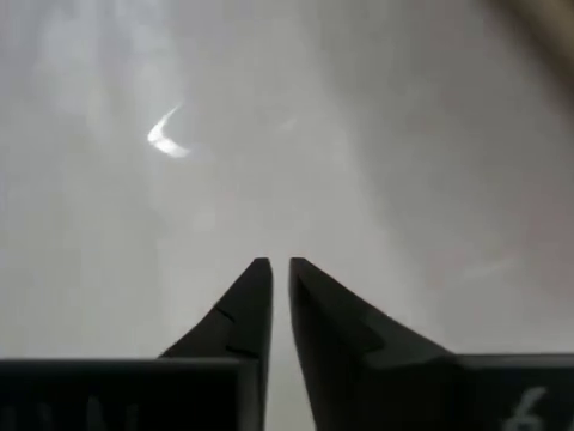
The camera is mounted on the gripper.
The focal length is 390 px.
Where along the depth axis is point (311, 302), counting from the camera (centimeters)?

Around 8.1 centimeters.

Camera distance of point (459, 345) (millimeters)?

About 226 millimeters.

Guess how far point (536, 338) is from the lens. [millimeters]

232 millimeters.

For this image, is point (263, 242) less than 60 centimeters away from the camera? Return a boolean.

true

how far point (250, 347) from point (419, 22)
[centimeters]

Just about 34.9 centimeters.

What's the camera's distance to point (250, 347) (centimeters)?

Depth: 6.1 centimeters.

